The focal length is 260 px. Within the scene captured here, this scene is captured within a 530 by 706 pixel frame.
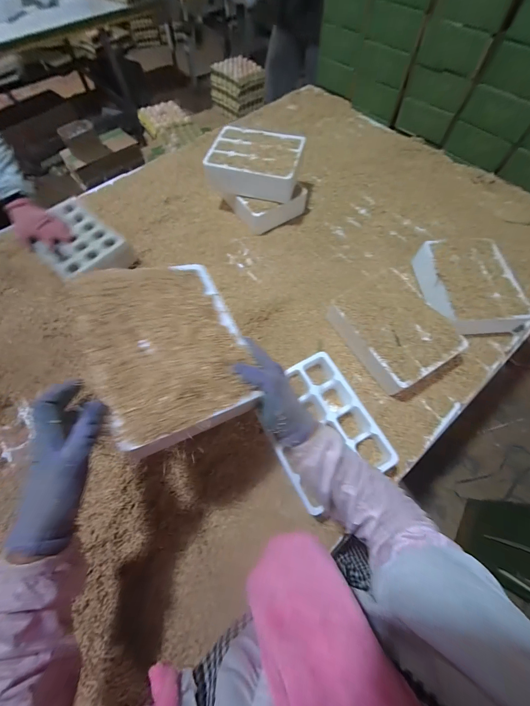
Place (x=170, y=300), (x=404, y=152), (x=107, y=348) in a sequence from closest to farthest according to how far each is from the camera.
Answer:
(x=107, y=348)
(x=170, y=300)
(x=404, y=152)

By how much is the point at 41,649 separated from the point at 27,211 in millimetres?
824

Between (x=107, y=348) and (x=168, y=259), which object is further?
(x=168, y=259)

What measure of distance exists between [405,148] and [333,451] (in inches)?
44.31

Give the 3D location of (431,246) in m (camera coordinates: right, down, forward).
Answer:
(0.419, -0.269, 0.663)

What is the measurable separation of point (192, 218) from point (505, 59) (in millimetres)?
953

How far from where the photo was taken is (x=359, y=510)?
32.5 cm

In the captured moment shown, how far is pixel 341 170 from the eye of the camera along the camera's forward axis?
0.890 meters

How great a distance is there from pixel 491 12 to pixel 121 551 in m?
1.468

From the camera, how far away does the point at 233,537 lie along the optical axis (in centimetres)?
47.5

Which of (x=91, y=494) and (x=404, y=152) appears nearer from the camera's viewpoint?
(x=91, y=494)

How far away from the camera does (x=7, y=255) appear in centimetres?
65.8

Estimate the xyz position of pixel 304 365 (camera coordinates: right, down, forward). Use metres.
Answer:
(0.080, 0.025, 0.534)

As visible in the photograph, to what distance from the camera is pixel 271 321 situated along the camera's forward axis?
0.650 m

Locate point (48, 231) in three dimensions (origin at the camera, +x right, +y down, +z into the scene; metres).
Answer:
(-0.548, -0.307, 0.665)

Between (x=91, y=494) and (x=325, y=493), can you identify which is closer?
(x=325, y=493)

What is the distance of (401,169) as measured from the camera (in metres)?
0.890

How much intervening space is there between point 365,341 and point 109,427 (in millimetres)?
480

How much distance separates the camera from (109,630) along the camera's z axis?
15.55 inches

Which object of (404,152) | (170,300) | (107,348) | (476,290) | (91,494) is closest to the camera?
(107,348)

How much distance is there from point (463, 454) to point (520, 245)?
1.047 meters

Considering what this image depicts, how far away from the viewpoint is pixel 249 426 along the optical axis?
55.6 centimetres

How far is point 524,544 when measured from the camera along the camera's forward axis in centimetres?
89.3
